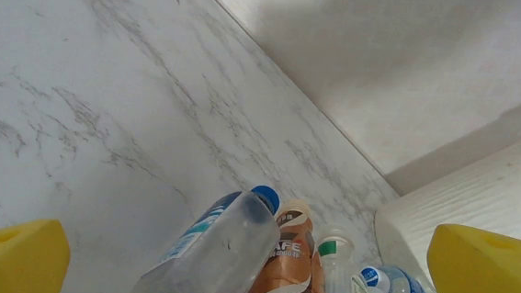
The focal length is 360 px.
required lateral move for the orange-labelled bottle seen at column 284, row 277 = right
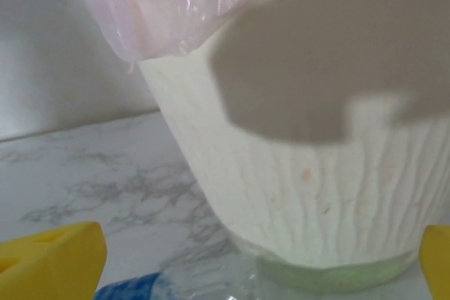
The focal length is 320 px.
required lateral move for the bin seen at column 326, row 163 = right
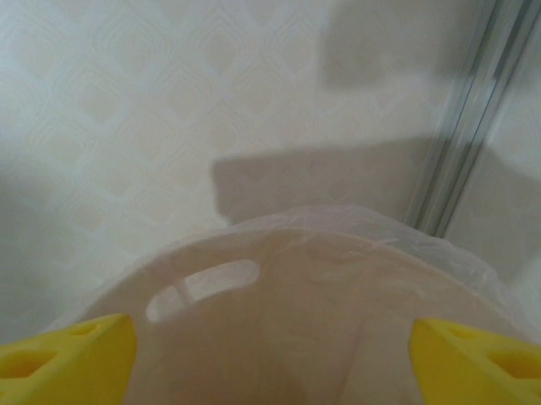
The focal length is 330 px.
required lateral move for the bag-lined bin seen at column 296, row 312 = right
